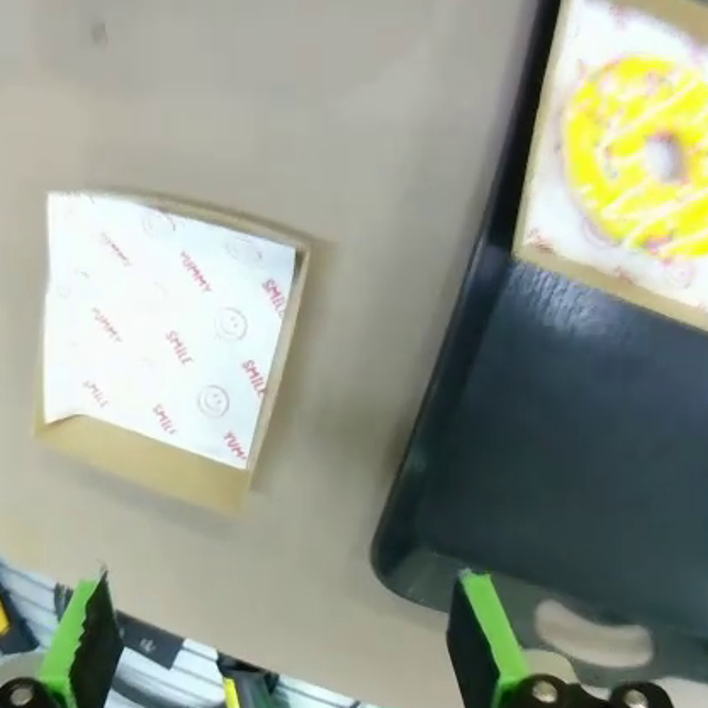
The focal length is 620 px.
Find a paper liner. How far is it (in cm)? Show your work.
Location: (172, 350)
Edge pixels: (46, 299), (272, 356)
Apparent size = √((272 − 46)² + (356 − 299)²) = 233 px
True size ≈ 12.3 cm
Distance = focal length × true size ÷ apparent size = 620 × 12.3 ÷ 233 = 32.7 cm
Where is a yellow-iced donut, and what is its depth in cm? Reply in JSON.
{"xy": [659, 155], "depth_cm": 20.4}
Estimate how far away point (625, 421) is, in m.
0.272
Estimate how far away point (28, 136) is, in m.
0.313
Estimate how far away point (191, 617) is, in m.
0.386
